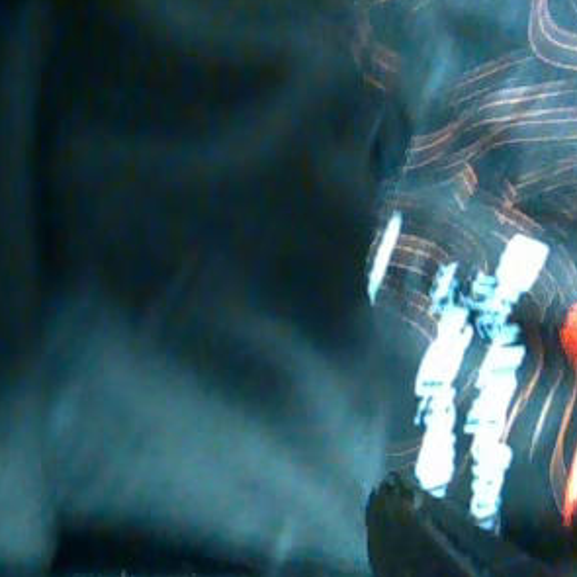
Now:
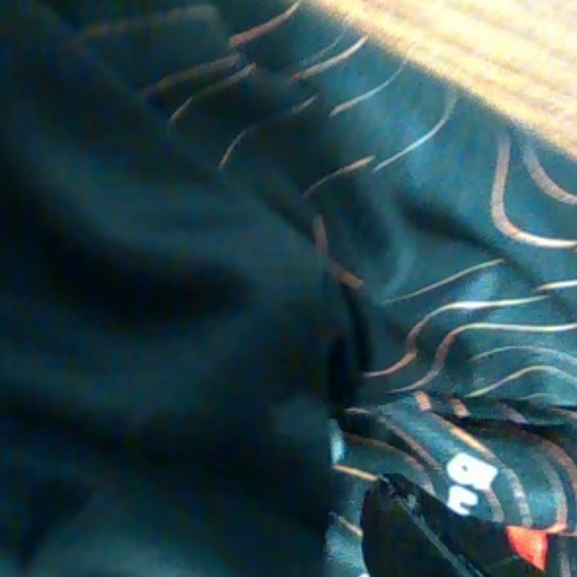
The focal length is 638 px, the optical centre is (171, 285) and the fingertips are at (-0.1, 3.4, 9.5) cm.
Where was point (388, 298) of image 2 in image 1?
[430, 89]
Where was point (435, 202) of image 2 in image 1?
[477, 13]
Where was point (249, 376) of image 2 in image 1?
[302, 145]
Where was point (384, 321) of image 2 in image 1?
[426, 108]
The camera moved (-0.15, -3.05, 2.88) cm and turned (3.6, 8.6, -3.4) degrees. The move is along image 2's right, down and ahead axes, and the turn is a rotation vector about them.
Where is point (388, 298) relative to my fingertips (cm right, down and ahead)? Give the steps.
In image 1: (430, 89)
Lens distortion: small
With the camera's turn undone = (430, 89) rotated by (-3.6, -8.6, 3.4) degrees = (330, 152)
Disparity in y = 152 - 298 = -146 px
Pixels from centre = 152 - 285 = -133 px
Depth = (focal length * move down - pixels from centre * move ahead) / disparity = (638 * (-3.05) - (-133) * 2.88) / (-146) = (-1945.9 - (-383.04)) / (-146) = -1562.86 / (-146) = 10.7 cm
Right of the camera = (x - centre x) * depth / focal length = (388 - 171) * 10.7 / 638 = 3.6 cm
Down from the camera = (y - centre y) * depth / focal length = (298 - 285) * 10.7 / 638 = 0.2 cm
Offset = (right, down, depth) - fingertips = (3.6, 0.2, 10.7) - (-0.1, 3.4, 9.5) = (3.7, -3.2, 1.2) cm
Between the fingers? no
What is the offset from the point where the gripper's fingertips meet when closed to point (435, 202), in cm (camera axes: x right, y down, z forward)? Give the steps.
In image 1: (477, 13)
Lens distortion: small
With the camera's turn undone = (477, 13) rotated by (-3.6, -8.6, 3.4) degrees = (374, 88)
Disparity in y = 88 - 202 = -114 px
Pixels from centre = 88 - 285 = -197 px
Depth = (focal length * move down - pixels from centre * move ahead) / disparity = (638 * (-3.05) - (-197) * 2.88) / (-114) = (-1945.9 - (-567.36)) / (-114) = -1378.54 / (-114) = 12.1 cm
Right of the camera = (x - centre x) * depth / focal length = (435 - 171) * 12.1 / 638 = 5.0 cm
Down from the camera = (y - centre y) * depth / focal length = (202 - 285) * 12.1 / 638 = -1.6 cm
Offset = (right, down, depth) - fingertips = (5.0, -1.6, 12.1) - (-0.1, 3.4, 9.5) = (5.1, -5.0, 2.6) cm
Between the fingers? no
